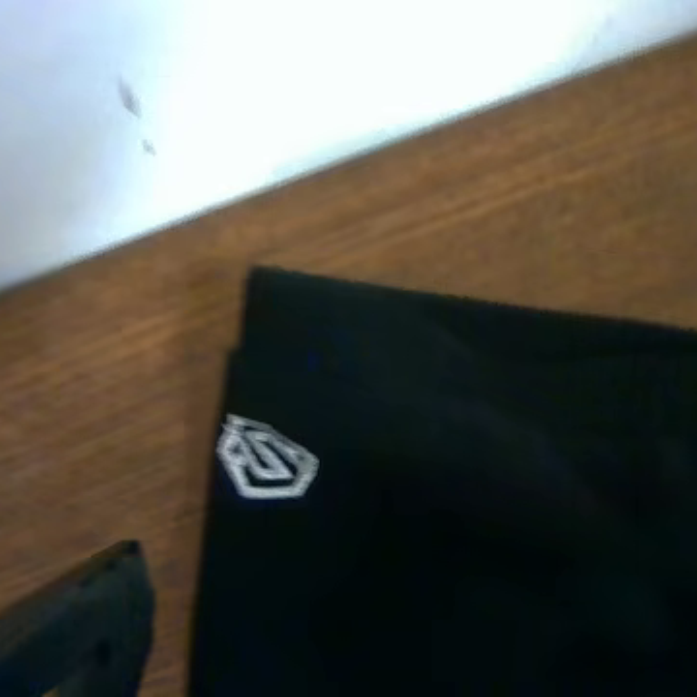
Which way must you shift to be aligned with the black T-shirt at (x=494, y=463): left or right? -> right
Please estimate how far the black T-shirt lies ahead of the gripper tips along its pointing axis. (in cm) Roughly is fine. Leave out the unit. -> 2
